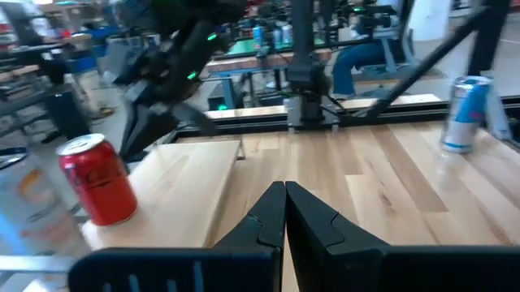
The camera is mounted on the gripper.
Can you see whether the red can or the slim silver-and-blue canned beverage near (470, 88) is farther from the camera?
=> The slim silver-and-blue canned beverage
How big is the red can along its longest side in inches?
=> 5.1 inches
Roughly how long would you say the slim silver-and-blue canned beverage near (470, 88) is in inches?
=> 5.5 inches
